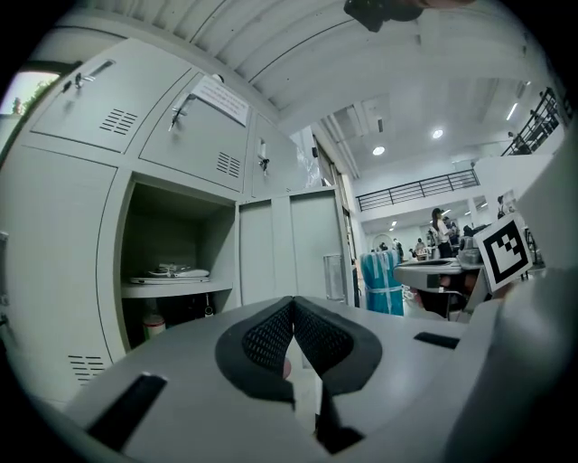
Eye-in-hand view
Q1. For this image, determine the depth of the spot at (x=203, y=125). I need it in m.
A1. 0.27

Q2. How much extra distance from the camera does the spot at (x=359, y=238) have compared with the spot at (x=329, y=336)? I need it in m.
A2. 5.06

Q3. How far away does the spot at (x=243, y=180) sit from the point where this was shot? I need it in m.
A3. 0.36

